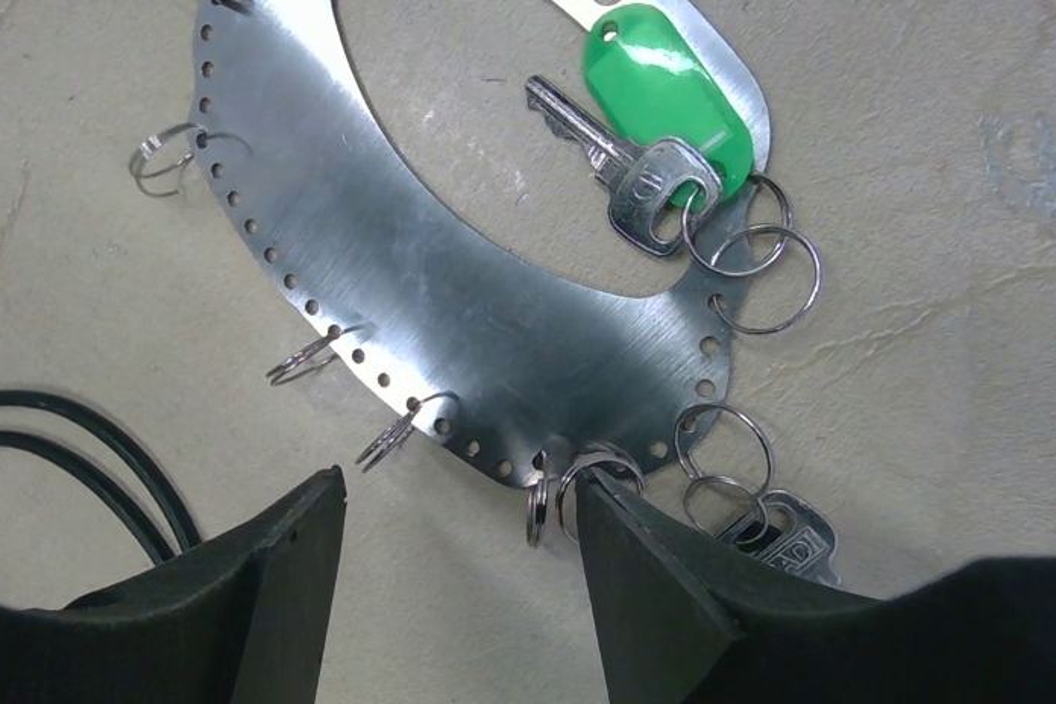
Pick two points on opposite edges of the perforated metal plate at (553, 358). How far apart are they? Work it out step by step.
True size ≈ 15.9 cm
Edges: (195, 69), (671, 421)
Apparent size = √((671 - 195)² + (421 - 69)²) = 592 px
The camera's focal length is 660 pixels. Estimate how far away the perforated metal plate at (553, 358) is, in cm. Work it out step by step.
Distance = focal length × true size / apparent size = 660 × 15.9 / 592 = 17.7 cm
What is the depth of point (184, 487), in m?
0.20
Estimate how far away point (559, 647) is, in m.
0.17
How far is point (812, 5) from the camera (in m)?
0.14
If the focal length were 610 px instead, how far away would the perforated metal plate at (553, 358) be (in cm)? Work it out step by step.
Distance = focal length × true size / apparent size = 610 × 15.9 / 592 = 16.4 cm
